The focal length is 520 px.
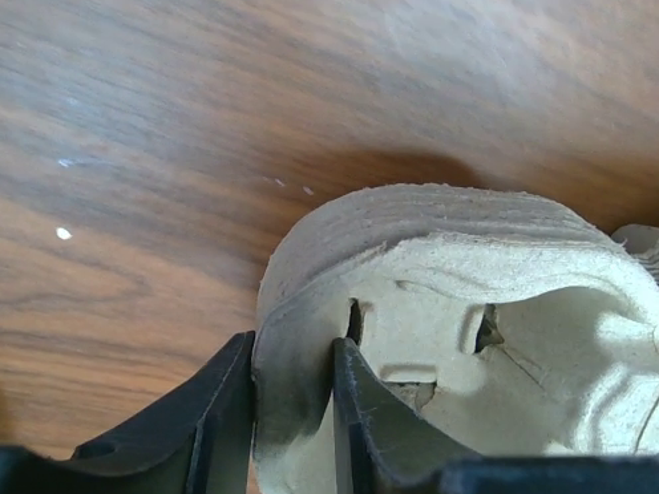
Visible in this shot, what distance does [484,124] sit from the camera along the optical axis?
0.175 metres

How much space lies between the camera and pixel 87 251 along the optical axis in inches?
7.11

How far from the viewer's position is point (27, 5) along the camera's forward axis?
0.146 metres

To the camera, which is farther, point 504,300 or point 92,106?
point 92,106

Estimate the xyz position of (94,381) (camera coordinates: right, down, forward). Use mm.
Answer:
(-95, 55, 206)

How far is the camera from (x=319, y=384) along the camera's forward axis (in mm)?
132

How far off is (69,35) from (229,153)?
5.7cm

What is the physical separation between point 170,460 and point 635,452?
0.454 ft

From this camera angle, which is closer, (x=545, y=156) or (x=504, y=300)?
(x=504, y=300)

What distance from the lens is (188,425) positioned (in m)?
0.083

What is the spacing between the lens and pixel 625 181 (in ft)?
0.621

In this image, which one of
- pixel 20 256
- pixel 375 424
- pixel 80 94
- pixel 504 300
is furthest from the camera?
pixel 20 256

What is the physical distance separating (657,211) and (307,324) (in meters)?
0.151

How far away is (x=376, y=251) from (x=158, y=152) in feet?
0.289

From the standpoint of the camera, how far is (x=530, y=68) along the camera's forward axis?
16.8 centimetres

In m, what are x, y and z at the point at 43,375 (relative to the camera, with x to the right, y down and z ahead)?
(-0.114, 0.051, 0.202)

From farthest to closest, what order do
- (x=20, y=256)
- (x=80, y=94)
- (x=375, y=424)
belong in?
(x=20, y=256) → (x=80, y=94) → (x=375, y=424)

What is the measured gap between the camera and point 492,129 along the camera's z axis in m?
0.176

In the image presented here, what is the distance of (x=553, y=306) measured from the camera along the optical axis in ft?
0.508

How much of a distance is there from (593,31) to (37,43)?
0.555ft

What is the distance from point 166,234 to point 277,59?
0.231 feet

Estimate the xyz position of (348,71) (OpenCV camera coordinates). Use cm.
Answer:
(0.6, -5.5, 16.3)
